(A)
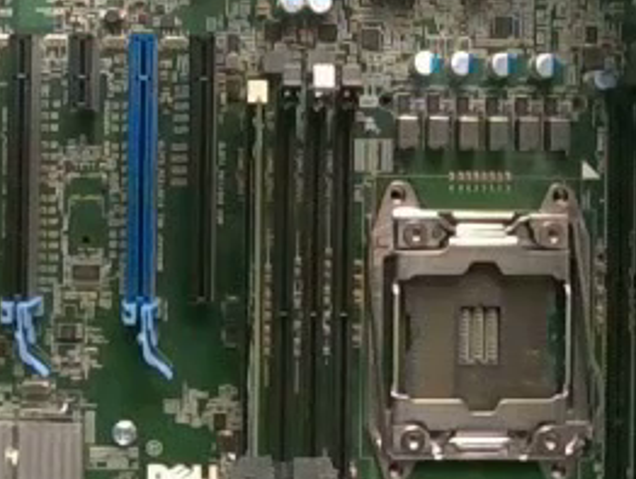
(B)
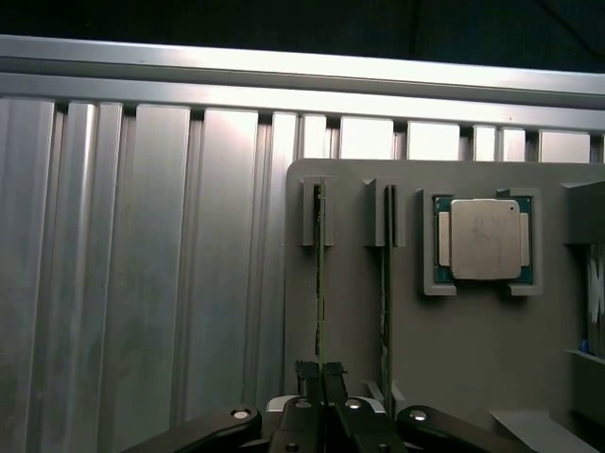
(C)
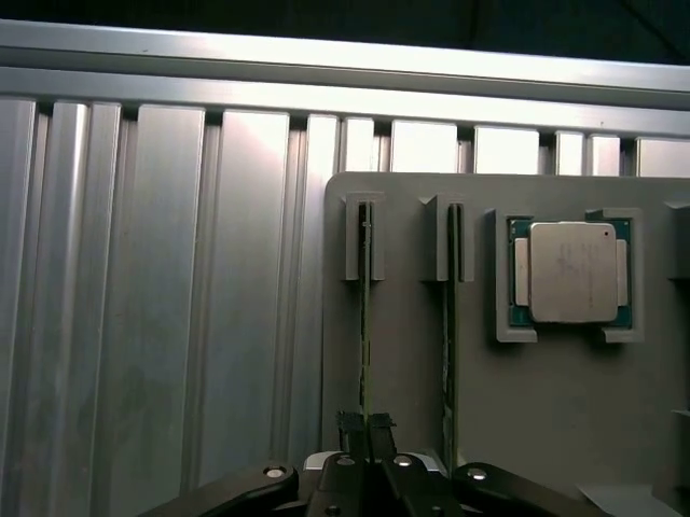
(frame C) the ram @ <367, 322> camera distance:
172 millimeters
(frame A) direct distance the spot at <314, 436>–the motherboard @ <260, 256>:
64 millimeters
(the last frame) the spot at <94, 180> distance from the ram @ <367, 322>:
142 millimeters
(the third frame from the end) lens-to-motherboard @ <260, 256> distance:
332 millimeters
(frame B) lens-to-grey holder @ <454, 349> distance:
207 millimeters
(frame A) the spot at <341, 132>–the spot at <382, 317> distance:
65 millimeters
